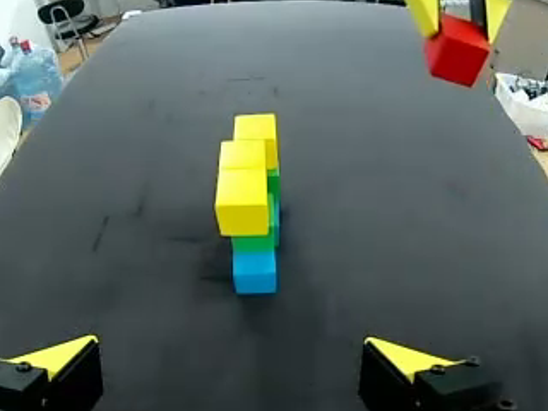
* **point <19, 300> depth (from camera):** 256 mm
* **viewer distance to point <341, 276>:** 280 mm
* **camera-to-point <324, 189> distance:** 341 mm
